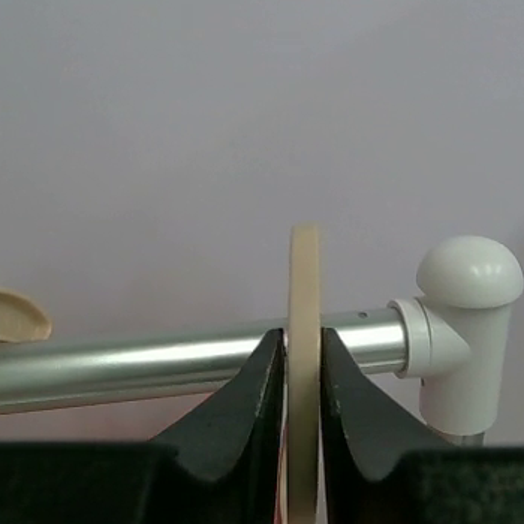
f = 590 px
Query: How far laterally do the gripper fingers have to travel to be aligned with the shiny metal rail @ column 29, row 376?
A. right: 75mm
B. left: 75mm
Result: B.
